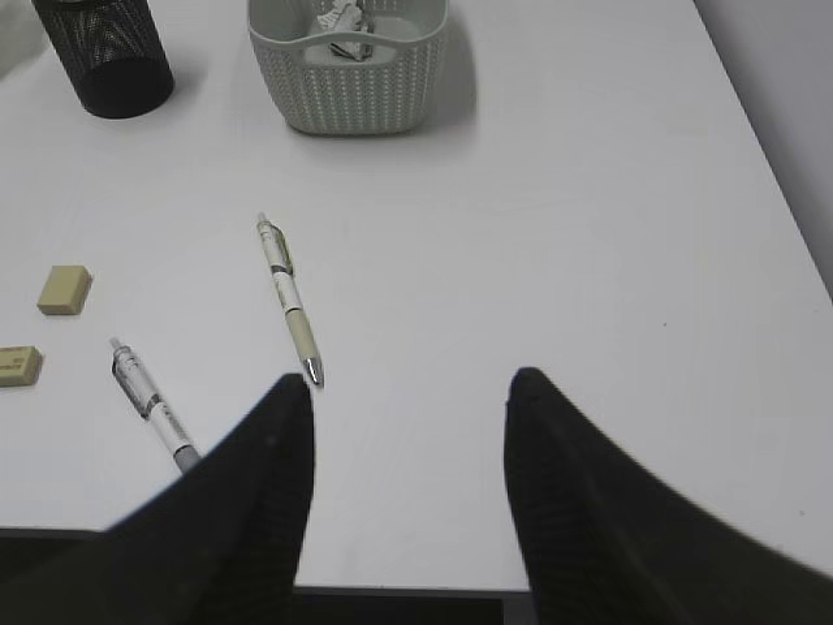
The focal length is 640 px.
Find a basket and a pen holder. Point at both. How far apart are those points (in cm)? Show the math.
Basket: at (328, 94), depth ≈ 47.6 cm
Pen holder: at (106, 39), depth ≈ 48.5 cm
Gap in the image plane ≈ 17.4 cm
Depth gap = 48.5 − 47.6 = 0.9 cm
Distance = √(gap in the image plane² + depth gap²) = √(17.4² + 0.9²) = 17.4 cm
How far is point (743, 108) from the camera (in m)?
0.572
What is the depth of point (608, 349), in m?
0.397
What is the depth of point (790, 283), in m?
0.428
